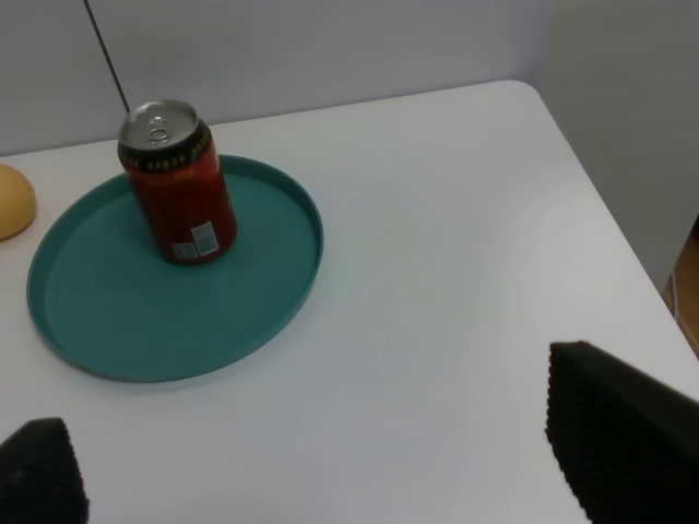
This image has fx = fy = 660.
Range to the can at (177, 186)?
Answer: 0.429 metres
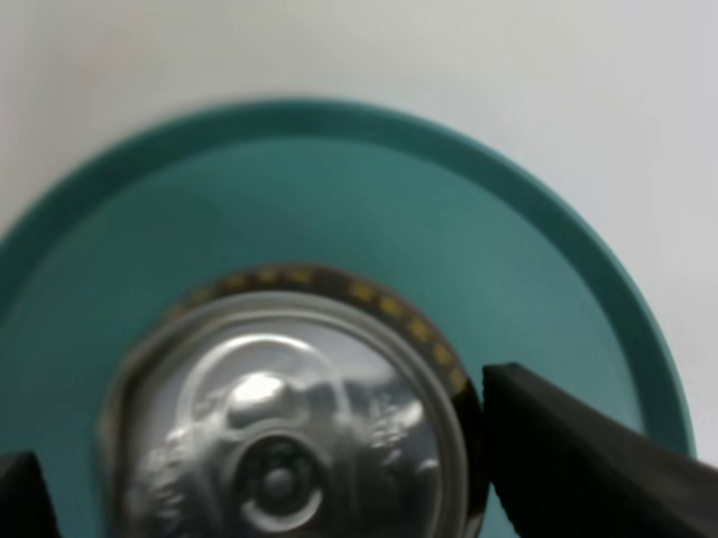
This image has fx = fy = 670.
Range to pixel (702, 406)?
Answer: 0.165 metres
